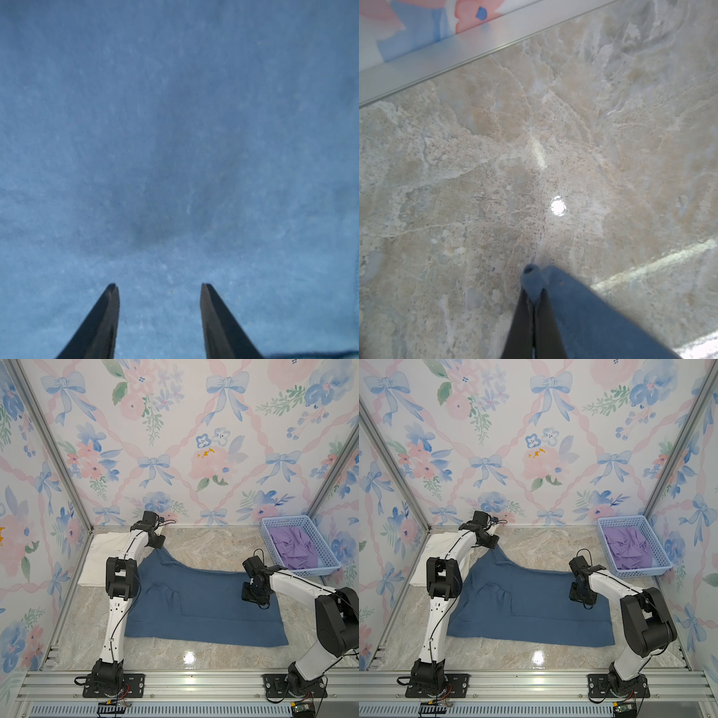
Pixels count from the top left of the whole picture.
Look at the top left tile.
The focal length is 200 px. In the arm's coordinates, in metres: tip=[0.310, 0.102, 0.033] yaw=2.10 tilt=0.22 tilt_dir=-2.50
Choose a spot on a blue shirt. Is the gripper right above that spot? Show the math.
Blue shirt: at (167, 140)
Going straight down, the gripper lands at: (166, 263)
Error right in the picture ≈ -0.001 m
Error up in the picture ≈ 0.066 m
Picture right, in the arm's axes = (cos(yaw), sin(yaw)) = (cos(2.10), sin(2.10)) = (-0.505, 0.863)
Picture up, in the arm's axes = (-sin(yaw), cos(yaw)) = (-0.863, -0.505)
Move = error right × picture right + error up × picture up = -0.001 × (-0.505, 0.863) + 0.066 × (-0.863, -0.505) = (-0.056, -0.034) m
Target = tip + move = (0.310, 0.102) + (-0.056, -0.034) = (0.254, 0.068) m
Length of the move = √((-0.056)² + (-0.034)²) = 0.066 m
Lined up (within 0.02 m)? 0.066 ≥ 0.02, so no
